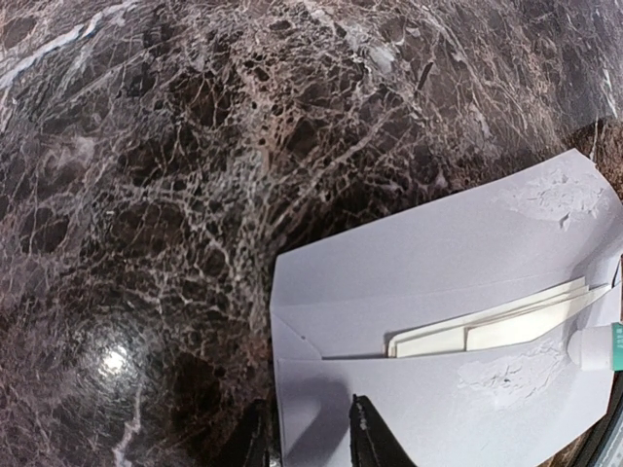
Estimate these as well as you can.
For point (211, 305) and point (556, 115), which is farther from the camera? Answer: Point (556, 115).
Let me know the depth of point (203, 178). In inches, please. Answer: 3.7in.
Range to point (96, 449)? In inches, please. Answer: 3.2in.
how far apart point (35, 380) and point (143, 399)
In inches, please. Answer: 1.6in.
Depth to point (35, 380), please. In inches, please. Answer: 3.1in.
